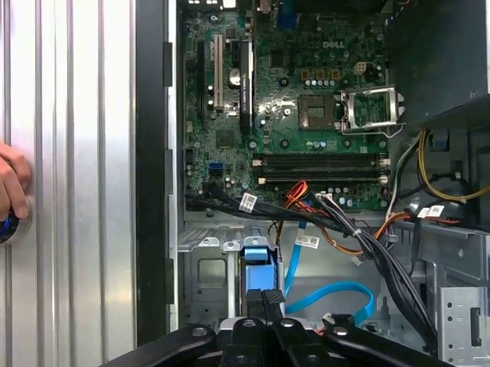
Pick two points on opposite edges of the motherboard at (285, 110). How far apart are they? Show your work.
Actual span ≈ 20.9 cm
Endpoints: (285, 191), (287, 18)
Span in the image = sqrt((287 - 285)^2 + (191 - 18)^2) = 173 px
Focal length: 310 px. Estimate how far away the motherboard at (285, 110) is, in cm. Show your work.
Depth = focal length * actual span / span in the image = 310 * 20.9 / 173 = 37.5 cm
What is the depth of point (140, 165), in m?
0.207
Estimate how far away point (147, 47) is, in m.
0.205
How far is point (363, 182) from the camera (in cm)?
36.6
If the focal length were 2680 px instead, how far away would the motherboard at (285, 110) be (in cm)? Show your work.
Depth = focal length * actual span / span in the image = 2680 * 20.9 / 173 = 323.8 cm
